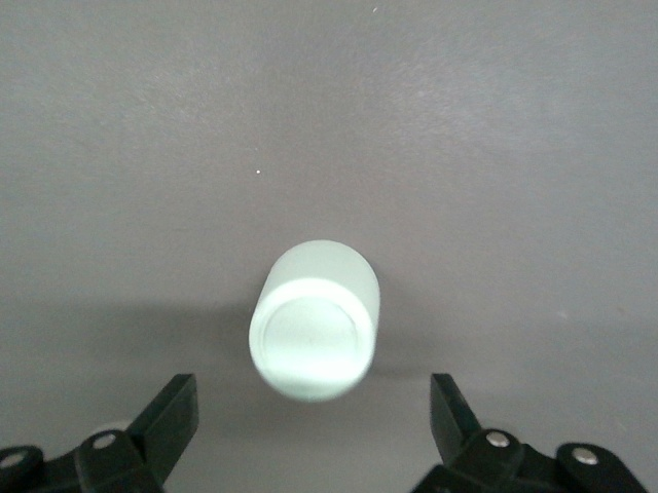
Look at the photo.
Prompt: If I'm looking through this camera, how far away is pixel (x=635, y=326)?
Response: about 26.0 cm

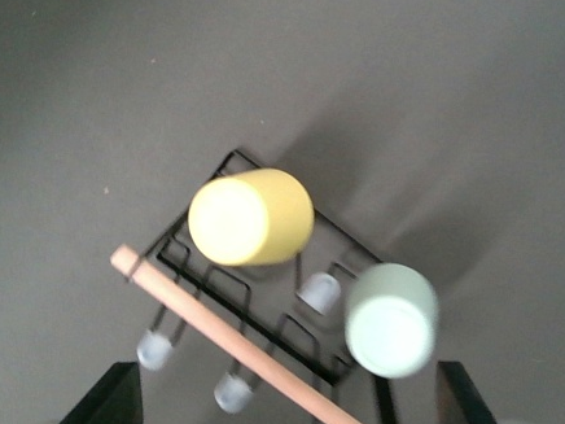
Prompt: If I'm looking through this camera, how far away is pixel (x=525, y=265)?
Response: about 48.2 cm

